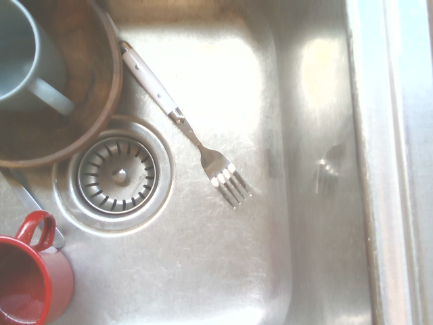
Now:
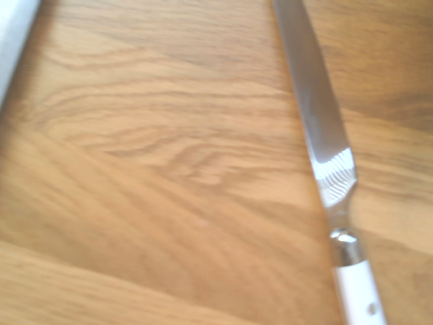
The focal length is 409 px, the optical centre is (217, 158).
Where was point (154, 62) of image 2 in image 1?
out of view
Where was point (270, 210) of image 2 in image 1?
out of view
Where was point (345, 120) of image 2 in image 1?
out of view
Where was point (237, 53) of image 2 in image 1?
out of view
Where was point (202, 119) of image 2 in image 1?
out of view
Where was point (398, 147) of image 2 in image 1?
out of view
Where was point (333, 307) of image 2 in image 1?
out of view
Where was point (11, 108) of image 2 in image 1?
out of view
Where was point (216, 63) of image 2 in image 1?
out of view
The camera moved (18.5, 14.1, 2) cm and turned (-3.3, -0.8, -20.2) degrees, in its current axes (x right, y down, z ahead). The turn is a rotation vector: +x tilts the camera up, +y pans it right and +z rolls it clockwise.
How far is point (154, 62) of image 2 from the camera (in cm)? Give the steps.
In image 1: out of view, so can't triangulate
Depth by eye ~ 18.0 cm
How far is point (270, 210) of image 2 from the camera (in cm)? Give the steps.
In image 1: out of view, so can't triangulate
Depth by eye ~ 17.8 cm
